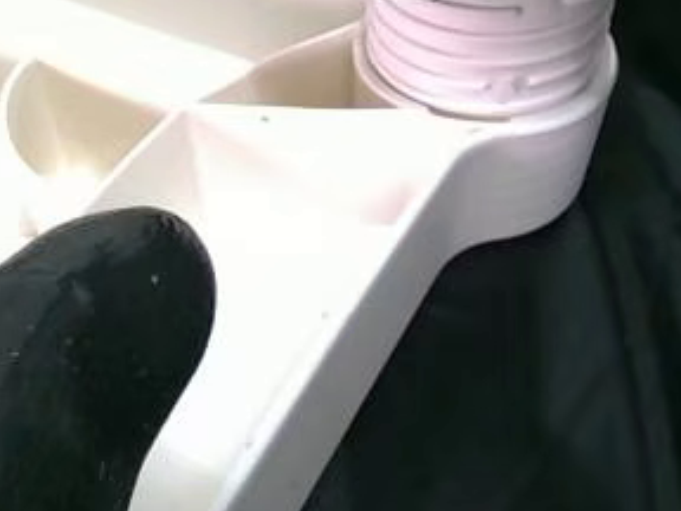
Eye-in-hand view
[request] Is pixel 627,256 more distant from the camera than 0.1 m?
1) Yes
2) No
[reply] 1
